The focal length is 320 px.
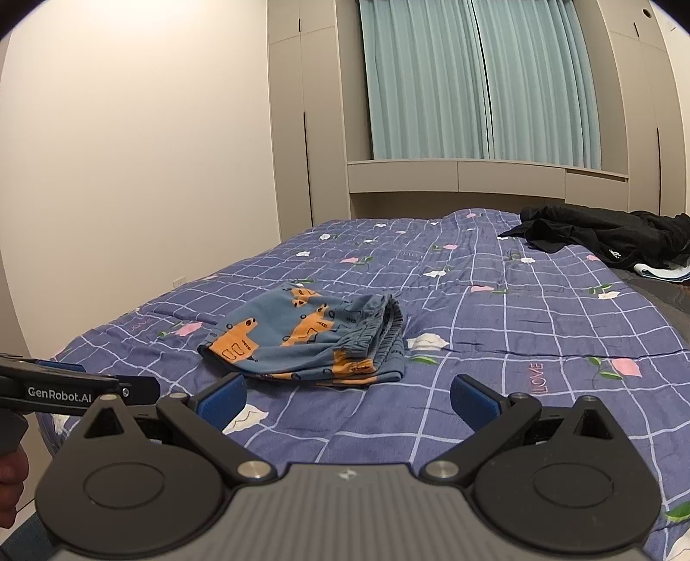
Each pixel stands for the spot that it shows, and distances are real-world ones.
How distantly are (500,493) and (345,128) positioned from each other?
2.13 meters

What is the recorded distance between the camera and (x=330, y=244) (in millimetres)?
987

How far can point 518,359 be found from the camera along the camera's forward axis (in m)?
0.31

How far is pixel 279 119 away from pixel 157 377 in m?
2.12

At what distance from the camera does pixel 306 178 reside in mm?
2037

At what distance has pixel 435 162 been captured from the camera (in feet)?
5.70

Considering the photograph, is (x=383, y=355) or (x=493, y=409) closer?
(x=493, y=409)

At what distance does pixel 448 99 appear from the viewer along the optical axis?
1914 mm

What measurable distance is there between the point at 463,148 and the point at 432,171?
1.701 feet

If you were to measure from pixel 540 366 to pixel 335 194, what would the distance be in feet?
6.24

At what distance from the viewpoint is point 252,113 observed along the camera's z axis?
5.904 ft

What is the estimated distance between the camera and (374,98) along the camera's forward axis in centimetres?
209.7

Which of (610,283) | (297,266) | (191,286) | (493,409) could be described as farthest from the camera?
(297,266)

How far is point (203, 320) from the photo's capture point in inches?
19.03

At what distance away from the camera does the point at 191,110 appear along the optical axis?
1.36 metres

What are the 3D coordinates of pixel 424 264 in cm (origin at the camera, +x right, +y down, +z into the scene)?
(17.2, -8.2, 71.0)

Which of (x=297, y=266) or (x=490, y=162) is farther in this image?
(x=490, y=162)

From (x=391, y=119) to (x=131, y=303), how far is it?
2.10 meters

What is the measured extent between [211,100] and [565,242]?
1866 millimetres

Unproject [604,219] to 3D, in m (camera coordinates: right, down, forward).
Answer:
(0.827, -0.261, 0.765)

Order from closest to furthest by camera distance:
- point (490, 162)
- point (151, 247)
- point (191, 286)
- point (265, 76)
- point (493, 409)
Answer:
point (493, 409)
point (191, 286)
point (151, 247)
point (490, 162)
point (265, 76)

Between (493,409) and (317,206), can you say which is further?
(317,206)

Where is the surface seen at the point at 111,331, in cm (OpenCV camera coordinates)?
(-41.4, 5.5, 44.8)
